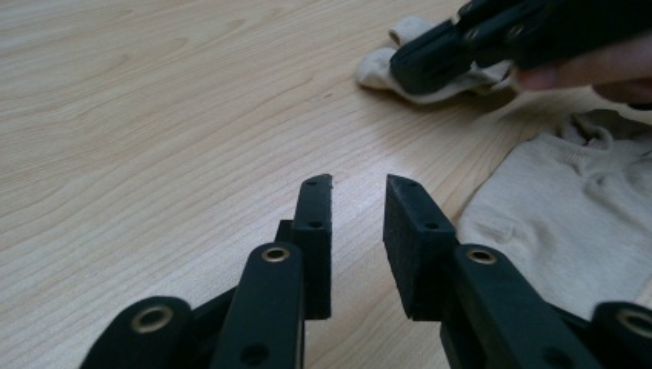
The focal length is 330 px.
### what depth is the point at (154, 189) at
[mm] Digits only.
169

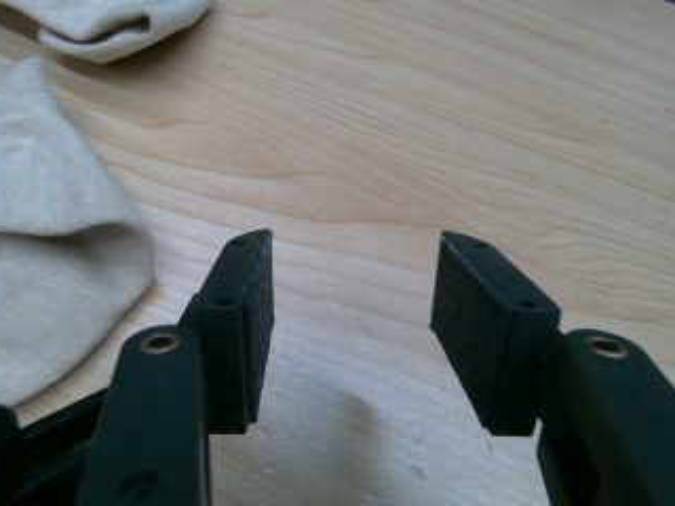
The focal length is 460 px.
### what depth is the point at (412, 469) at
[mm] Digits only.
119

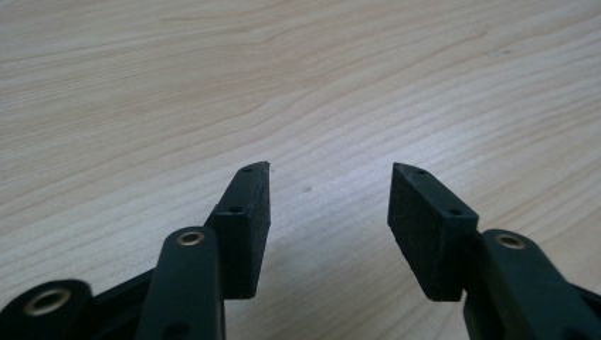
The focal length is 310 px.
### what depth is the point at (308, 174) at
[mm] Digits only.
141

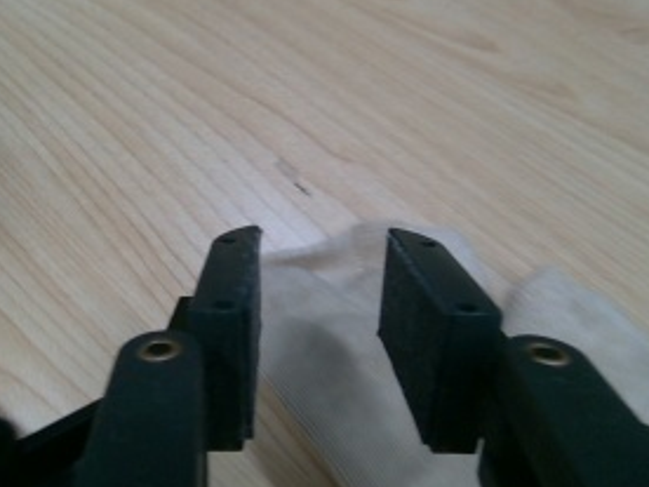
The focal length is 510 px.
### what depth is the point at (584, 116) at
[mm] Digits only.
210

